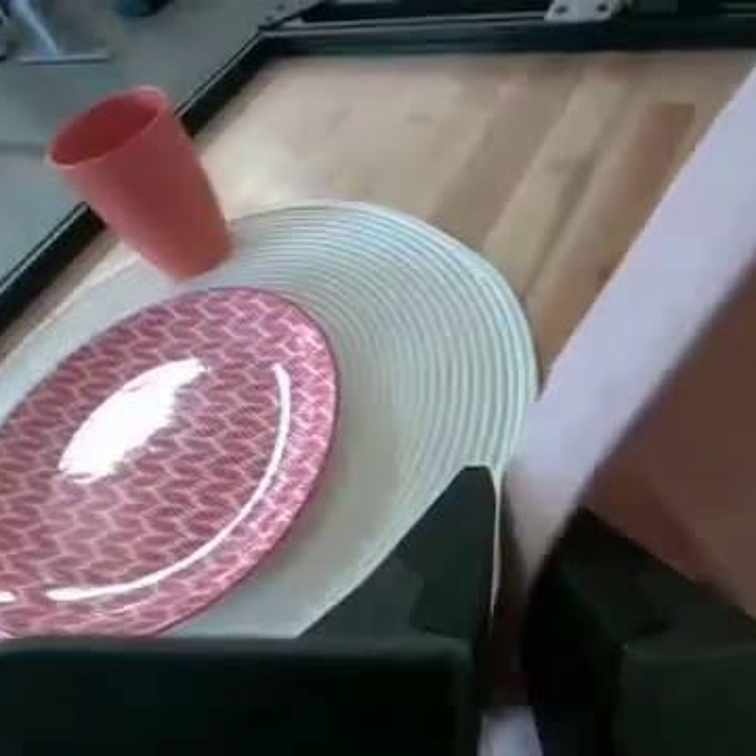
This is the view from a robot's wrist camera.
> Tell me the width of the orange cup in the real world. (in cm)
Around 7.0 centimeters across.
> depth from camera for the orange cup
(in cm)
38.2 centimeters from the camera.
